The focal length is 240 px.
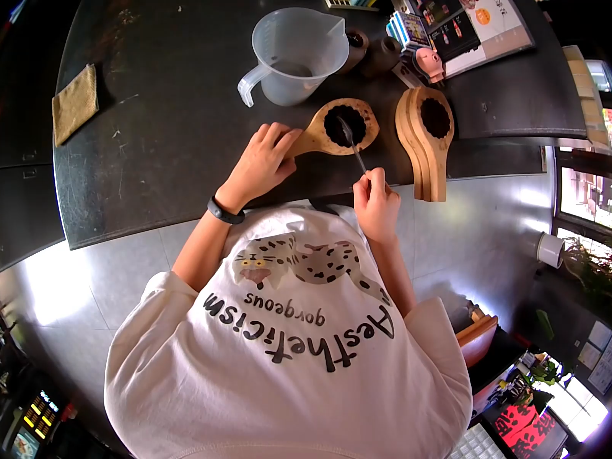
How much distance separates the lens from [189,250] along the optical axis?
0.332m

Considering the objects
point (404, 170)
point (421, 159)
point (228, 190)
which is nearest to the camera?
point (228, 190)

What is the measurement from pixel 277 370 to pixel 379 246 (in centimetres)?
26.1

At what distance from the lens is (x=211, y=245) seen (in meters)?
0.341

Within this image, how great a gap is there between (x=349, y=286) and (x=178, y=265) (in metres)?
0.260

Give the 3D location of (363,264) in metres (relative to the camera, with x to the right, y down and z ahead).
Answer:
(0.074, 0.044, 0.291)

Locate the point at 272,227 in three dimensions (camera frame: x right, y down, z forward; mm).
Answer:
(-53, -3, 366)

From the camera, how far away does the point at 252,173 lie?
0.326 meters

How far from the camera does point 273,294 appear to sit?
221 mm

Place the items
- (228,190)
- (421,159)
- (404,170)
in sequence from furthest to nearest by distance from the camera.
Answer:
(404,170), (421,159), (228,190)

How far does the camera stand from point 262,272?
238 millimetres

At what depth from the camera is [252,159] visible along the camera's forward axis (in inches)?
13.11

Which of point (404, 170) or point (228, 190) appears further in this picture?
point (404, 170)

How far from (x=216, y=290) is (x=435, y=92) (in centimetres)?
47.8

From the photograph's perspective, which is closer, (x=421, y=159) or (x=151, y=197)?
(x=151, y=197)

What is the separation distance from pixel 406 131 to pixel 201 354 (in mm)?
451

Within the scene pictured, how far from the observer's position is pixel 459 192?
1476mm

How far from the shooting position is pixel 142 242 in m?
1.183

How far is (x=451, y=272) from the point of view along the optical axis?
1782mm

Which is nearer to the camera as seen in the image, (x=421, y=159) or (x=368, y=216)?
(x=368, y=216)

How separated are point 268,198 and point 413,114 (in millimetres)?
317

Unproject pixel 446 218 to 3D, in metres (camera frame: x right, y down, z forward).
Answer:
(1.078, -0.091, 1.565)

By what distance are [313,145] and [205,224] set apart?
8.38 inches
